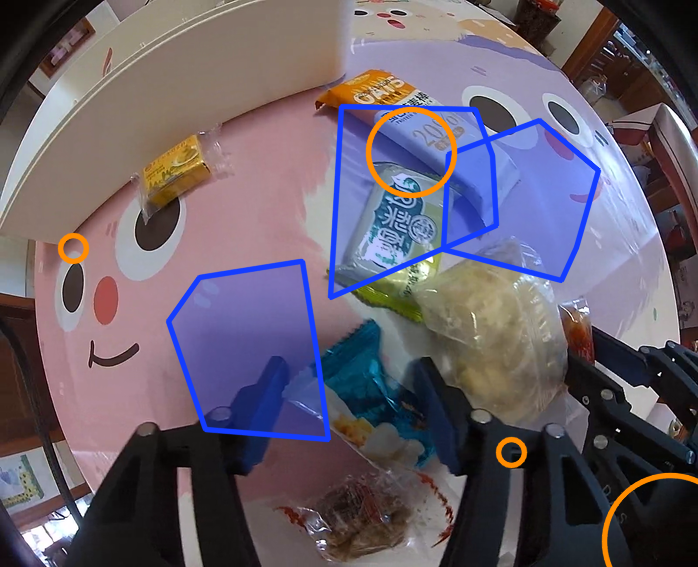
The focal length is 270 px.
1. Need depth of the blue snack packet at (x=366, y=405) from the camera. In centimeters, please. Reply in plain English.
10.5 centimetres from the camera.
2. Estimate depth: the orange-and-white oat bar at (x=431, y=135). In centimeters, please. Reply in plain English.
The orange-and-white oat bar at (x=431, y=135) sits about 11.8 centimetres away.
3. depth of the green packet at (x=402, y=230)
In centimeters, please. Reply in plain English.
Its depth is about 11.3 centimetres.
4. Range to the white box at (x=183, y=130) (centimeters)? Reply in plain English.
Around 12.4 centimetres.
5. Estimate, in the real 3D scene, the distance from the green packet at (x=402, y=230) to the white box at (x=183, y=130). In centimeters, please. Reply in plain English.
15.1 centimetres
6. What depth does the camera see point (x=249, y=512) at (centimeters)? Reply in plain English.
11.3 centimetres from the camera.
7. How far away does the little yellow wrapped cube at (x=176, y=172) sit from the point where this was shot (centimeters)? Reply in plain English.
I'd estimate 11.9 centimetres.
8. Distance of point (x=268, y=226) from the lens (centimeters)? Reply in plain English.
About 13.2 centimetres.
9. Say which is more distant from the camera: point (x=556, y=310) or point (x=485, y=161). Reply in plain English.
It's point (x=485, y=161).
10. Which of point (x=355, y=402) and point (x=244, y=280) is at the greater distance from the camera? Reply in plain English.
That would be point (x=244, y=280).
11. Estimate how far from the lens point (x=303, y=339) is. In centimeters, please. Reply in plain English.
I'd say 12.6 centimetres.
